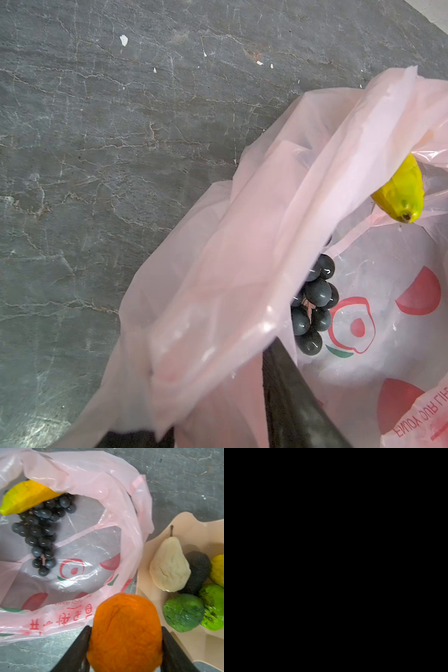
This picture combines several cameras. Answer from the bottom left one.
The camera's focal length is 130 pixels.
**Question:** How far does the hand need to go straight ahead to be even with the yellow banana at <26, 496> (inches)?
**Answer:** 5.1 inches

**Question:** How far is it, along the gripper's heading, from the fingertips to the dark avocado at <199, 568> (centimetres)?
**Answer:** 13.1 centimetres

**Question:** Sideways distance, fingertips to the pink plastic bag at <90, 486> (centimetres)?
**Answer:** left by 4.5 centimetres

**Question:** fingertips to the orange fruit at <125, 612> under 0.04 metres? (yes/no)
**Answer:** yes

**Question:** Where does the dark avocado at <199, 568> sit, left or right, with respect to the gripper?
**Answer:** right

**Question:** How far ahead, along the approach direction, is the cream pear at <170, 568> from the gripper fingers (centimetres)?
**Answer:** 10.9 centimetres

